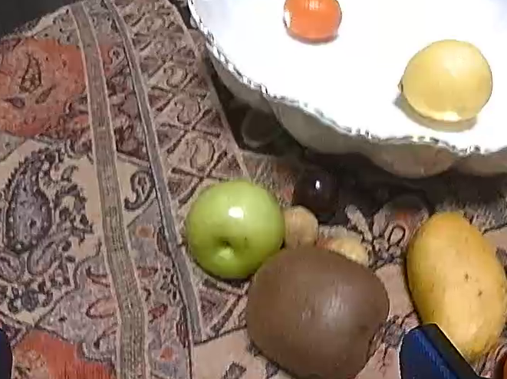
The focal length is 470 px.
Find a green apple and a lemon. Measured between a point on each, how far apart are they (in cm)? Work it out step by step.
Green apple: at (235, 228), depth ≈ 21.4 cm
Lemon: at (447, 81), depth ≈ 25.7 cm
Offset in the image plane ≈ 15.9 cm
Depth offset = 25.7 − 21.4 = 4.3 cm
Distance = √(offset in the image plane² + depth offset²) = √(15.9² + 4.3²) = 16.5 cm
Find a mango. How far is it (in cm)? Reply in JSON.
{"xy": [457, 285], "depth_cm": 19.1}
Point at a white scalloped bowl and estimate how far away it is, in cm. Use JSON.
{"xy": [365, 142], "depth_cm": 22.2}
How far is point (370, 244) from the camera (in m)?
0.242
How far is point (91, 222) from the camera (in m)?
0.264
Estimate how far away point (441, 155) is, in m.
0.207
